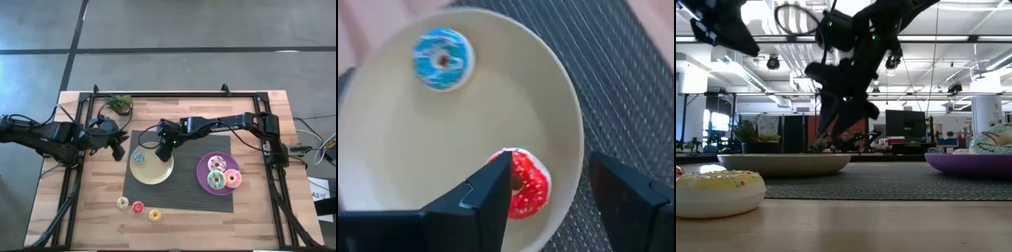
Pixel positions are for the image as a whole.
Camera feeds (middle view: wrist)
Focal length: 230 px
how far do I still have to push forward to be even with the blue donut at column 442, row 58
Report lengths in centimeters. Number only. 8.7
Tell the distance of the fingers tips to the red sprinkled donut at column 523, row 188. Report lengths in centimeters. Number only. 4.9
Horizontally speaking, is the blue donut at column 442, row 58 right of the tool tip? no
